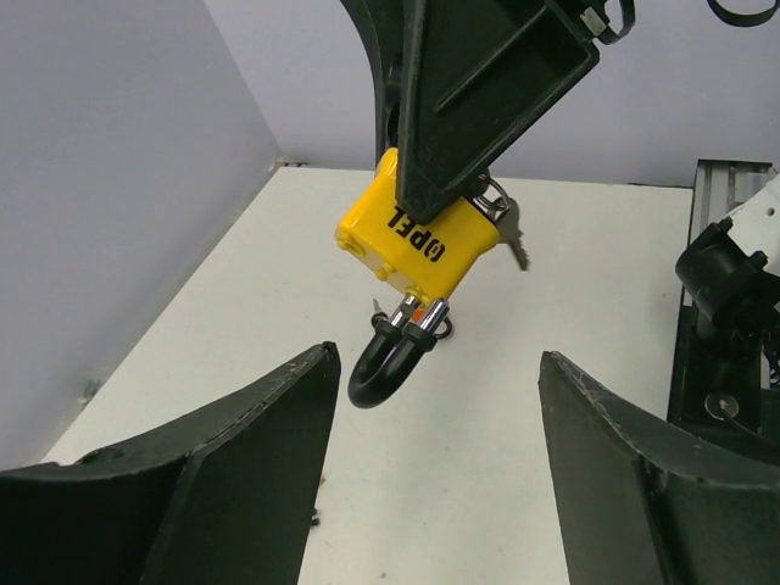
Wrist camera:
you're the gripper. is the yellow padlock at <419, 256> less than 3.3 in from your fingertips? yep
